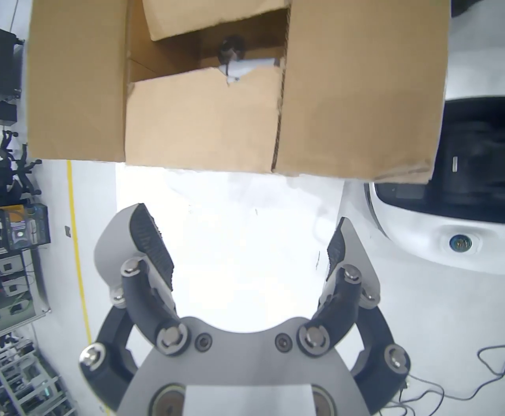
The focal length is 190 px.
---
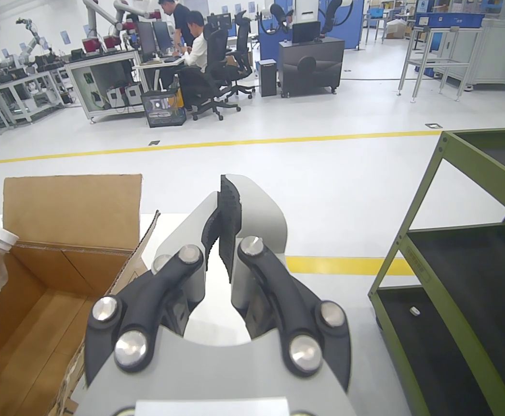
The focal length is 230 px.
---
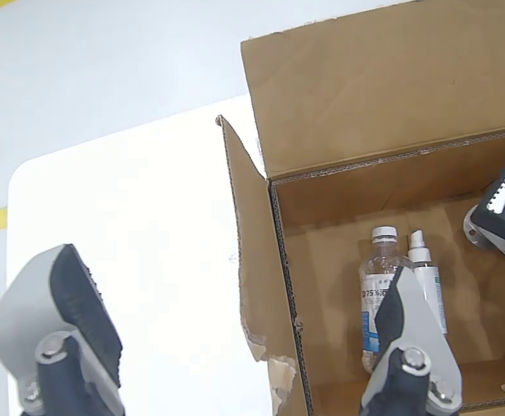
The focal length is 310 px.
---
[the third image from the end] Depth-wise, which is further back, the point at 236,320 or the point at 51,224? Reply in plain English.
Of the pair the point at 236,320 and the point at 51,224, the one farther out is the point at 51,224.
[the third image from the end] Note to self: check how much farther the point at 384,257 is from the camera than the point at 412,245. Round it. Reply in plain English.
The depth gap between the point at 412,245 and the farther point at 384,257 is 29 centimeters.
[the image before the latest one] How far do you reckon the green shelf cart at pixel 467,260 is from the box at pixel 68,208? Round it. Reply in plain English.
distance from the green shelf cart at pixel 467,260 to the box at pixel 68,208 is roughly 99 centimeters
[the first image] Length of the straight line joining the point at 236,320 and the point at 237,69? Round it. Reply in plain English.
The point at 236,320 and the point at 237,69 are 51 centimeters apart.
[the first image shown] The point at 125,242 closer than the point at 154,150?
Yes
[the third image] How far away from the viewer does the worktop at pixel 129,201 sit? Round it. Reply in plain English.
The camera sees the worktop at pixel 129,201 at a depth of 52 centimeters.
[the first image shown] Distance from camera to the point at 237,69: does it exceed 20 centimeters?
Yes
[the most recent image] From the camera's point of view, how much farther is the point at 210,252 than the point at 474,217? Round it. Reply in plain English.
With the point at 474,217 set to zero depth, the point at 210,252 sits at 26 centimeters.
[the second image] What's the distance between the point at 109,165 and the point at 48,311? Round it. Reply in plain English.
Taking depth into account, the point at 109,165 and the point at 48,311 are 208 centimeters apart.
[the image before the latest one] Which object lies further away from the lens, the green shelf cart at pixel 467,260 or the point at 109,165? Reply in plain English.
Of the green shelf cart at pixel 467,260 and the point at 109,165, the one with the larger depth is the point at 109,165.
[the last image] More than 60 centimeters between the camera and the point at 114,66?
Yes
